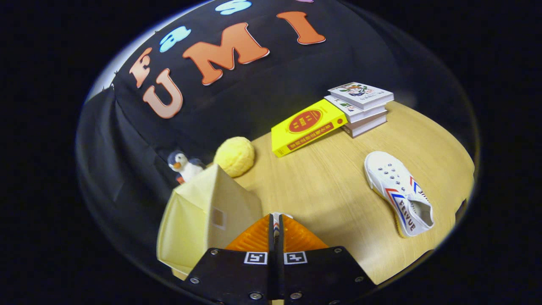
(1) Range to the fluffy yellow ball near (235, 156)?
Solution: About 17.1 inches.
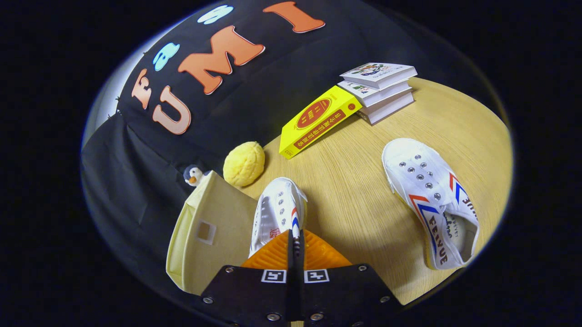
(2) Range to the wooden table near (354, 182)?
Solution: About 9.4 inches.
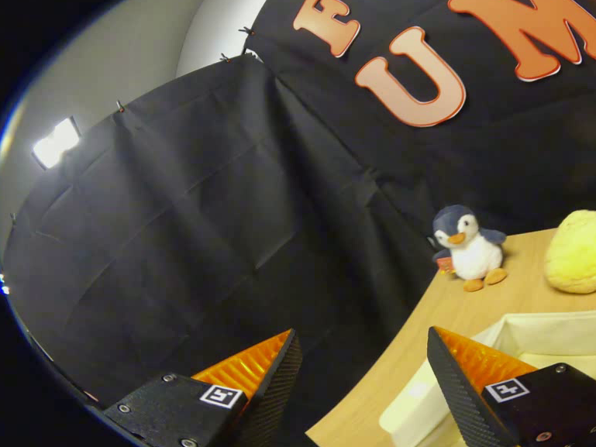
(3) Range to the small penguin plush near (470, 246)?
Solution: About 16.9 inches.
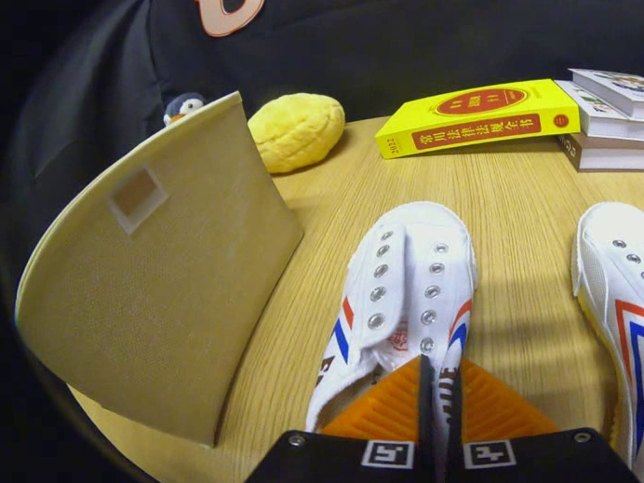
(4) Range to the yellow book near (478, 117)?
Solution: About 11.2 inches.
